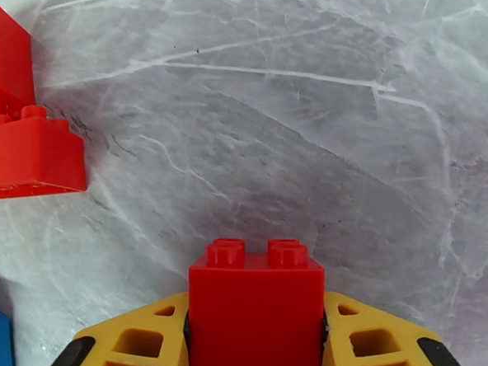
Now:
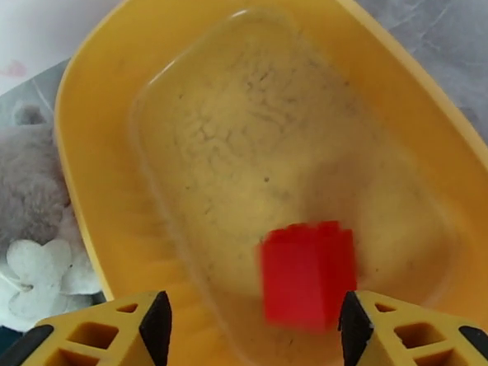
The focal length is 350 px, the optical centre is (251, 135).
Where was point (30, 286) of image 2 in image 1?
out of view
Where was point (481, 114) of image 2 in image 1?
out of view
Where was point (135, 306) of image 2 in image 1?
on the gripper
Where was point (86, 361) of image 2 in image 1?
on the gripper
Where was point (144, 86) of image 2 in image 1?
out of view
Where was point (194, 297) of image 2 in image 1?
out of view
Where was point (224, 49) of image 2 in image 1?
out of view
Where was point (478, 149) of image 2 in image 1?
out of view
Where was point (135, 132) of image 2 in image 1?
out of view
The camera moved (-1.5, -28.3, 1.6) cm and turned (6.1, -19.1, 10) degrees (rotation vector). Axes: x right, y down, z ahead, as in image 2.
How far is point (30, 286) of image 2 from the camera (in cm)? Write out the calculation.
Match in image 1: out of view, so can't triangulate
Depth by eye ≈ 12.5 cm
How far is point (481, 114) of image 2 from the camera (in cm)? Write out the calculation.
Match in image 1: out of view, so can't triangulate
Depth by eye ≈ 15.7 cm
